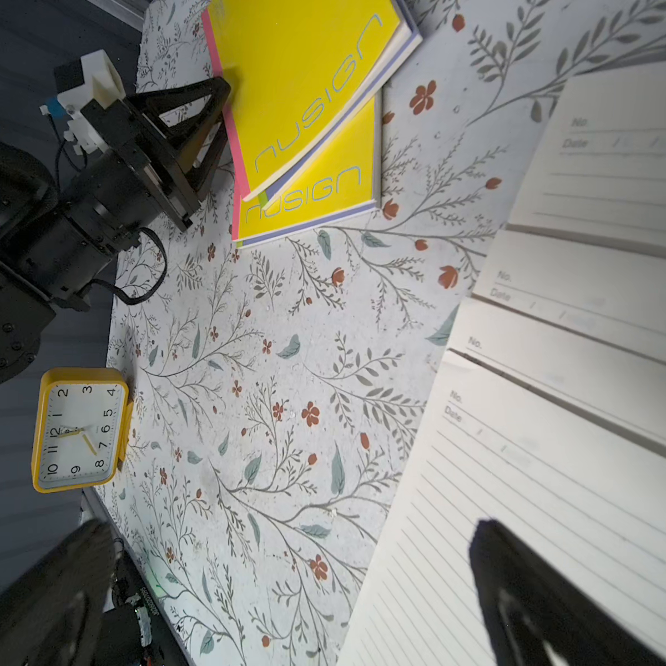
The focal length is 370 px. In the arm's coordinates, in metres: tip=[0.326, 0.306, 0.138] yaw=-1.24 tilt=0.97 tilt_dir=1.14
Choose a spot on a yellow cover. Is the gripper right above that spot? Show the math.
Yellow cover: pixel (332, 190)
Going straight down, the gripper lands at: (483, 468)
Gap right in the image: about -0.084 m
Gap up in the image: about 0.158 m
Image right, in the arm's axes = (cos(yaw), sin(yaw)) = (cos(-1.24), sin(-1.24)) = (0.325, -0.946)
Image up, in the arm's axes = (-sin(yaw), cos(yaw)) = (0.946, 0.325)
Move = gap right * image right + gap up * image up = -0.084 * (0.325, -0.946) + 0.158 * (0.946, 0.325) = (0.122, 0.131) m
New position = tip + move = (0.326, 0.306) + (0.122, 0.131) = (0.448, 0.437) m
Length of the move = sqrt(0.122^2 + 0.131^2) = 0.179 m
Lined up (within 0.02 m)? 0.179 >= 0.02, so no
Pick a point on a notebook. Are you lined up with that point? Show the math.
Notebook: pixel (631, 424)
Going straight down, the gripper lands at: (483, 468)
Gap right in the image: about 0.056 m
Gap up in the image: about 0.023 m
Image right, in the arm's axes = (cos(yaw), sin(yaw)) = (cos(-1.24), sin(-1.24)) = (0.325, -0.946)
Image up, in the arm's axes = (-sin(yaw), cos(yaw)) = (0.946, 0.325)
Move = gap right * image right + gap up * image up = 0.056 * (0.325, -0.946) + 0.023 * (0.946, 0.325) = (0.040, -0.046) m
New position = tip + move = (0.326, 0.306) + (0.040, -0.046) = (0.366, 0.260) m
Length of the move = sqrt(0.040^2 + (-0.046)^2) = 0.061 m
Lined up (within 0.02 m)? 0.061 >= 0.02, so no
